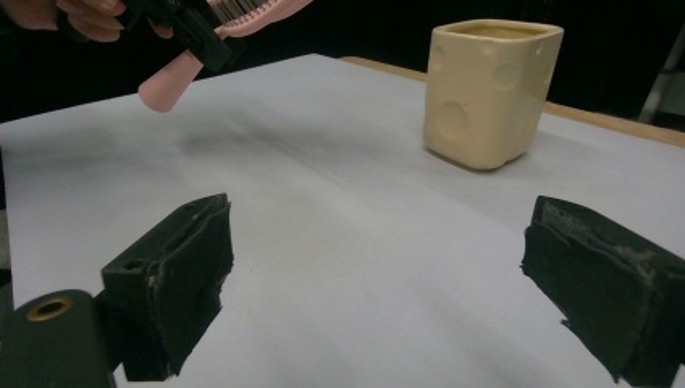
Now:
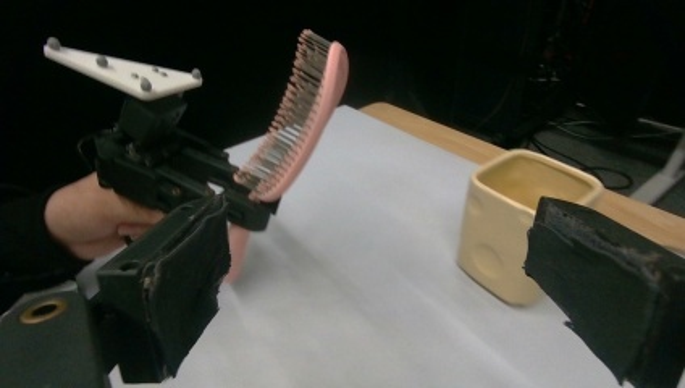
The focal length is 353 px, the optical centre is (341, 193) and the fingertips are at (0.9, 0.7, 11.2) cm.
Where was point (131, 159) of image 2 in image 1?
out of view
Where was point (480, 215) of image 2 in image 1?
[443, 69]
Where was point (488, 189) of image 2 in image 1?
[451, 34]
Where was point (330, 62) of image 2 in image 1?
out of view
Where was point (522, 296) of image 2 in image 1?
[490, 157]
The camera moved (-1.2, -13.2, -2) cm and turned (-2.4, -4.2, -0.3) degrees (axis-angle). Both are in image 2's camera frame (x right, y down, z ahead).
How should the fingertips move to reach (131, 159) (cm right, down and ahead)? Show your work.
In image 1: out of view, so can't triangulate
Depth by eye ≈ 24.5 cm
Right of the camera = (x - centre x) · depth / focal length = (131 - 341) · 24.5 / 353 = -14.6 cm
Down from the camera = (y - centre y) · depth / focal length = (159 - 193) · 24.5 / 353 = -2.4 cm
Offset = (right, down, depth) - fingertips = (-14.6, -2.4, 24.5) - (0.9, 0.7, 11.2) = (-15.5, -3.1, 13.3) cm
Would the fingertips close on that exact spot? no
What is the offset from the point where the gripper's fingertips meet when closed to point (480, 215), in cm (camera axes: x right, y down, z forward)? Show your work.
In image 1: (443, 69)
Lens distortion: small
With the camera's turn undone = (443, 69) rotated by (2.4, 4.2, 0.3) degrees = (474, 49)
Disparity in y = 49 - 215 = -166 px
Pixels from centre = 49 - 193 = -144 px
Depth = (focal length · move down - pixels from centre · move ahead) / disparity = (353 · (-13.2) - (-144) · (-2)) / (-166) = (-4659.6 - 288) / (-166) = -4947.6 / (-166) = 29.8 cm
Right of the camera = (x - centre x) · depth / focal length = (480 - 341) · 29.8 / 353 = 11.7 cm
Down from the camera = (y - centre y) · depth / focal length = (215 - 193) · 29.8 / 353 = 1.9 cm
Offset = (right, down, depth) - fingertips = (11.7, 1.9, 29.8) - (0.9, 0.7, 11.2) = (10.8, 1.2, 18.6) cm
Would the fingertips close on that exact spot? no
